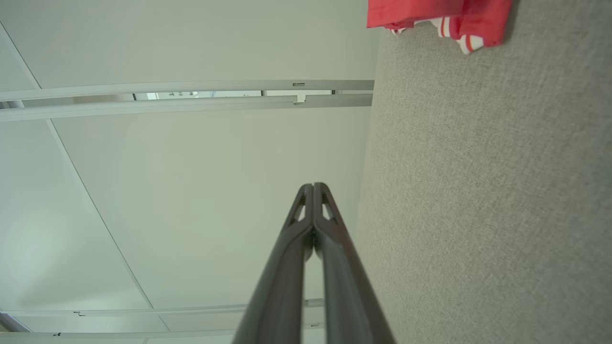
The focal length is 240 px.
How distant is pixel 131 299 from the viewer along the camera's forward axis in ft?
3.589

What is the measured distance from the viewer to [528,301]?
130mm

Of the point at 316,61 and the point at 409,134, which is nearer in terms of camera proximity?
the point at 409,134

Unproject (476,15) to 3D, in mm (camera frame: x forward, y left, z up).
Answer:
(143, -108, 98)

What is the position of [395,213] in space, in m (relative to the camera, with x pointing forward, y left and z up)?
(0.298, -0.114, -0.056)

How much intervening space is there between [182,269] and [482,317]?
1.130 m

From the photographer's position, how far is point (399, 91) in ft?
0.920

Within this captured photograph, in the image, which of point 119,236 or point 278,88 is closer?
point 278,88

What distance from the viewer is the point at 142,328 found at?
4.012 ft

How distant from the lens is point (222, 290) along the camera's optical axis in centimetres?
109.6

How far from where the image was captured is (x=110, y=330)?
1.221 m

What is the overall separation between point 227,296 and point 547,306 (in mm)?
1246

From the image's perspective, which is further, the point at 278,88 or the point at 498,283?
the point at 278,88

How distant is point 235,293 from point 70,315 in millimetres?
906

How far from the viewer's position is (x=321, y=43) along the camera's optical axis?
2.121 feet

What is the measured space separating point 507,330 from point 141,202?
101.0 cm

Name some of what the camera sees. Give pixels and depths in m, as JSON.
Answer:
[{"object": "garment", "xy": [430, 15], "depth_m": 0.139}]

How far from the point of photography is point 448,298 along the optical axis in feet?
0.651
